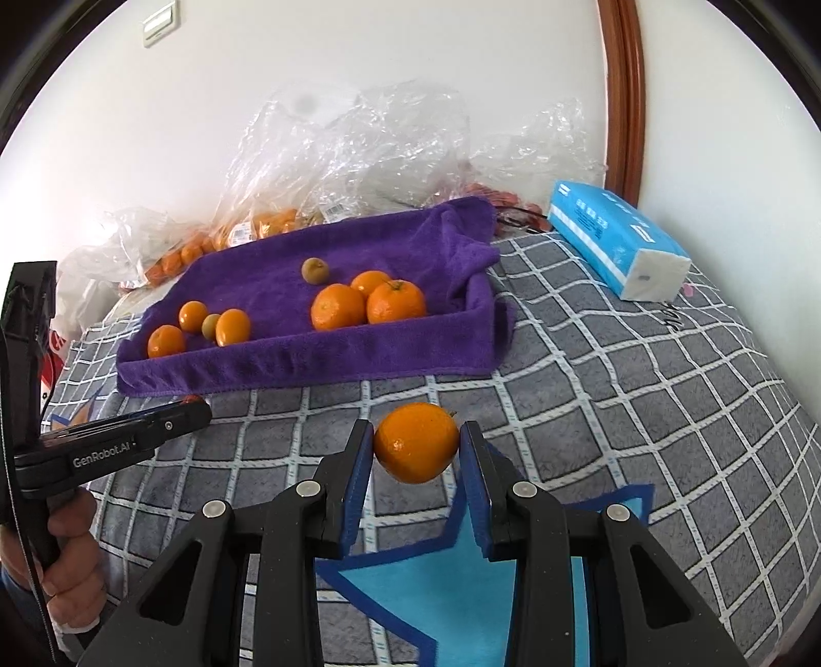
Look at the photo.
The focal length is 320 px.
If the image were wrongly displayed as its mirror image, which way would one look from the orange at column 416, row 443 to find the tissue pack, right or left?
Left
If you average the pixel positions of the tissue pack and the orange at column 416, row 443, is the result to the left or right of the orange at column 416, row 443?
Right
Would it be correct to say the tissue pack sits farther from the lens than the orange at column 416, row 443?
Yes
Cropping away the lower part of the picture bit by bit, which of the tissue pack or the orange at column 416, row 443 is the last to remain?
The tissue pack
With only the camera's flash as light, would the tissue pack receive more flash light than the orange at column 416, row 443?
No
